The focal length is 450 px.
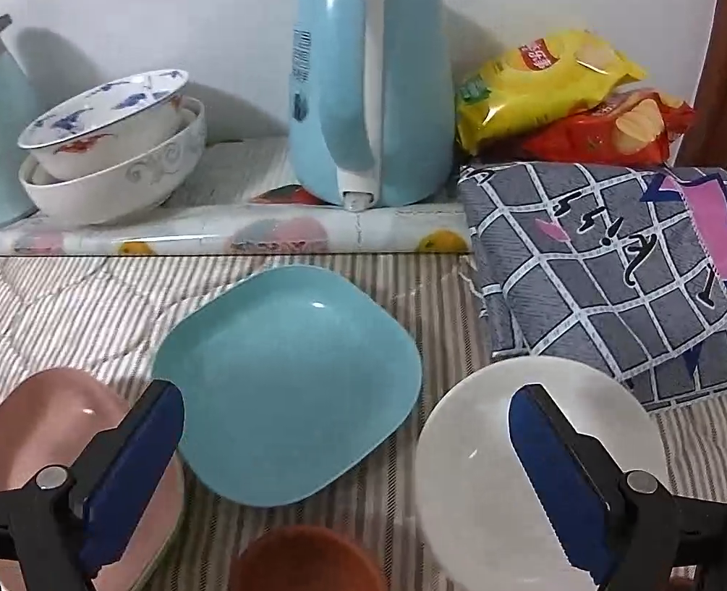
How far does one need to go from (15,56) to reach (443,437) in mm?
612

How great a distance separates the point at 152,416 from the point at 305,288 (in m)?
0.211

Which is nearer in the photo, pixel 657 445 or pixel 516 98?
pixel 657 445

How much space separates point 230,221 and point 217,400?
0.475 ft

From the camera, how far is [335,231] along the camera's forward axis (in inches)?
12.76

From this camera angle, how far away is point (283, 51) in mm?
411

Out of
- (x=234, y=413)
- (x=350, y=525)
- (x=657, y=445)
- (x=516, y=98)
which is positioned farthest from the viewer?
(x=516, y=98)

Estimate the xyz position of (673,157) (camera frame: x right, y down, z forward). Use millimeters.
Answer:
(422, -177, 475)

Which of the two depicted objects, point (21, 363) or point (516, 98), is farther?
point (516, 98)

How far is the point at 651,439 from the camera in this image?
17.7 cm

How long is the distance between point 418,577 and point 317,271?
0.198 meters

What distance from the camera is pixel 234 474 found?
0.727ft

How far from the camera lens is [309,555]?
191mm

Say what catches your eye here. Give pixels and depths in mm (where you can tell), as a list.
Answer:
- teal square plate [288,380]: 269 mm
- folded checked cloth [628,264]: 270 mm
- white bowl [490,467]: 226 mm
- blue kettle [375,76]

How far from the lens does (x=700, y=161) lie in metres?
0.447

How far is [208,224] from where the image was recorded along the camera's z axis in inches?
13.17

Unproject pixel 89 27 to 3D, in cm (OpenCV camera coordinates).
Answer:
(-30.7, -29.6, 36.3)

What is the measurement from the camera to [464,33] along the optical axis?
15.52 inches
